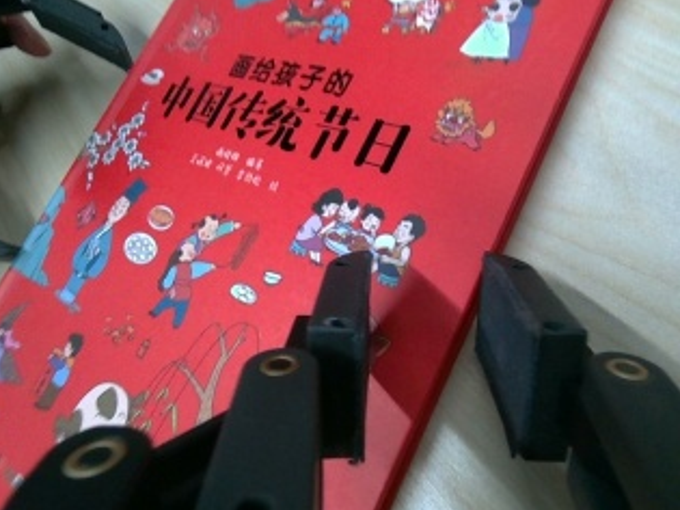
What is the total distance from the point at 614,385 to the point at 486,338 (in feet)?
0.093

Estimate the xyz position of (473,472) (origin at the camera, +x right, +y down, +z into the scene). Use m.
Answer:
(0.029, 0.047, 0.099)

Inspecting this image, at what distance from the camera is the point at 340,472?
93 mm

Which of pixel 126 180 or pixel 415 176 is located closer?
pixel 415 176

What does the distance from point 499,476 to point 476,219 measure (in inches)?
2.15

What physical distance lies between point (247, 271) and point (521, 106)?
85mm

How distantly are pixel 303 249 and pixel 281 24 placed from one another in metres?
0.091

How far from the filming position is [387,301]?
4.11 inches

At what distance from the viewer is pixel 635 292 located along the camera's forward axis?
3.78 inches

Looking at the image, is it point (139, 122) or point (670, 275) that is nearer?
point (670, 275)

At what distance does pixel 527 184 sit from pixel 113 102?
17.4 cm

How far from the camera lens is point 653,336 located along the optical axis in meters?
0.092

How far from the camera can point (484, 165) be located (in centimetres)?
10.1

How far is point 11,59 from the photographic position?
0.954ft

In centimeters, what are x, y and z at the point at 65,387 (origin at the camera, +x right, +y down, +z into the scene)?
(-8.6, 4.2, 15.5)

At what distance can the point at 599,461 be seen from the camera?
2.34 inches

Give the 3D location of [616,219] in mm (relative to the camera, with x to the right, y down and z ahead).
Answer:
(64, -8, 103)

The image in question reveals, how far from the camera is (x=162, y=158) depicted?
0.569ft

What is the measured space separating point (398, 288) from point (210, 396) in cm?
5.2

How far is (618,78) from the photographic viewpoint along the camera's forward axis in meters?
0.114

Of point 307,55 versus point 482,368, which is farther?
point 307,55

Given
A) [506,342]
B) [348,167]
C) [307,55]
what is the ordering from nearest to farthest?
[506,342], [348,167], [307,55]

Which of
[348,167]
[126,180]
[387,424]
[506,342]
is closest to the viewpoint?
[506,342]
